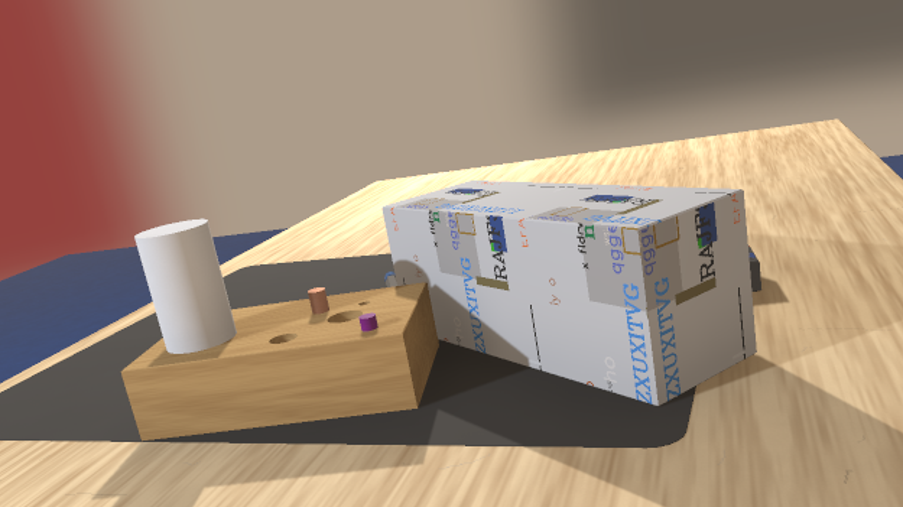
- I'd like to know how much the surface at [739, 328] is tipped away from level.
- 90°
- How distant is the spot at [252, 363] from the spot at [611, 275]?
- 17.5 cm
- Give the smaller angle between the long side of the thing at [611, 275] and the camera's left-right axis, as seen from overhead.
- 54°
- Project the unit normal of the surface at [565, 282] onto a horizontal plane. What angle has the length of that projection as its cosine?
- 0°
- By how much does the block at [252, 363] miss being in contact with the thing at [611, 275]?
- 0.5 cm
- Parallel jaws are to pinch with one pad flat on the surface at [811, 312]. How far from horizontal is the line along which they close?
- 90°
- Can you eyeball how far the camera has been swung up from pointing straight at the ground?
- 77°
